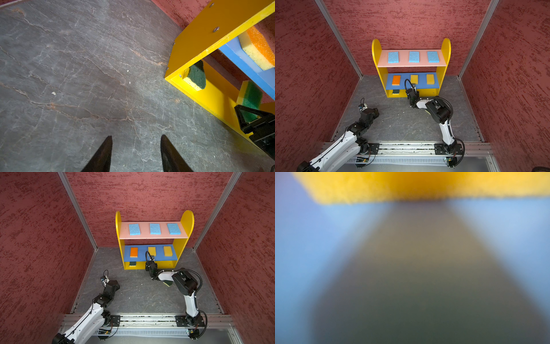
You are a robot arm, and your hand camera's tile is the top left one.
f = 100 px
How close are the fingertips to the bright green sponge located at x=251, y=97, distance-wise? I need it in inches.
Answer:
16.1
